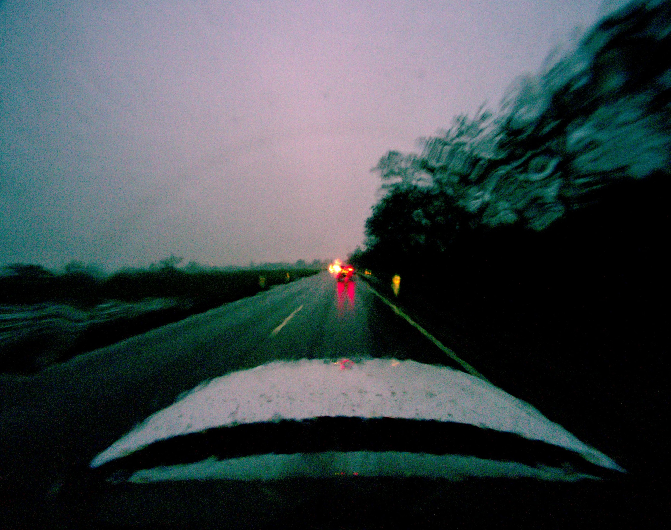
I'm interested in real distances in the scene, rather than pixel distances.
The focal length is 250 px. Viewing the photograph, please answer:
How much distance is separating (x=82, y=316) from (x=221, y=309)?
1092 centimetres

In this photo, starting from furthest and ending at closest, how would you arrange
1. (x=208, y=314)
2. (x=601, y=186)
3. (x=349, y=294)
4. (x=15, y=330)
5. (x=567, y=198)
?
(x=349, y=294), (x=15, y=330), (x=208, y=314), (x=567, y=198), (x=601, y=186)

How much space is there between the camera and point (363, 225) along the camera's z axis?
32.2 m

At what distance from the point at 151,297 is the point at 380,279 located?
19.4m

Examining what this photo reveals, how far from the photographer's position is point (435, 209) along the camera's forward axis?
1865 cm

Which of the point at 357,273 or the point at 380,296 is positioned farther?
the point at 357,273

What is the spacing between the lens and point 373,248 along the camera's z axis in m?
34.4

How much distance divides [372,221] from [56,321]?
78.6 feet

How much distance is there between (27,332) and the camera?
446 inches

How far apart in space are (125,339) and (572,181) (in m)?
12.8

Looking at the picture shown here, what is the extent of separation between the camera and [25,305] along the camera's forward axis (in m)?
20.1

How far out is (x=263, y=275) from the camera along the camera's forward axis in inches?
743

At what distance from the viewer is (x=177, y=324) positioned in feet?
24.7

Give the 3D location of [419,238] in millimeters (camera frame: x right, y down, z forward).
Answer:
(7824, -2409, 24798)

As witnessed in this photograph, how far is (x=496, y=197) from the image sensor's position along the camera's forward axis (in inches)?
447

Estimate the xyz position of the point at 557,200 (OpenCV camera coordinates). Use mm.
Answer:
(6619, -1902, 7646)

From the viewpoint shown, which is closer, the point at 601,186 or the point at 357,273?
the point at 601,186

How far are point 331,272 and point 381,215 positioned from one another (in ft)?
34.2

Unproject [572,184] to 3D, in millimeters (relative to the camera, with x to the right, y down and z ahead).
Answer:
(6848, -2308, 7393)

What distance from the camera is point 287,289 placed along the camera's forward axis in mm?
27153

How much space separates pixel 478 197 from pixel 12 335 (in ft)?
75.4

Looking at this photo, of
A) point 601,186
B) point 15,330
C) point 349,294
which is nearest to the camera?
point 601,186

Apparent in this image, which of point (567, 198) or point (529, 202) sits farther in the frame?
point (529, 202)
